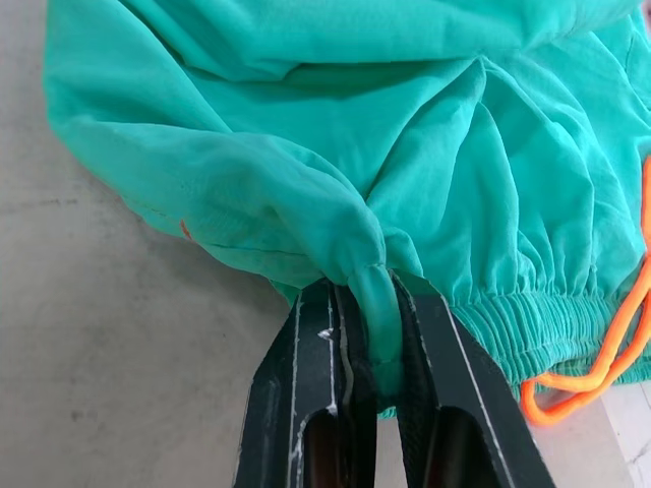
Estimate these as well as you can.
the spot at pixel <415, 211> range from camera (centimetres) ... 12
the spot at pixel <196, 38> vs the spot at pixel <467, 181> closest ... spot at pixel <196, 38>
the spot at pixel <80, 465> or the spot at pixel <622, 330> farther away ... spot at pixel <622, 330>
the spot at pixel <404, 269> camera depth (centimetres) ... 11
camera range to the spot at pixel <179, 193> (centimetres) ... 9
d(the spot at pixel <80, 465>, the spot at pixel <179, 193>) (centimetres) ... 7
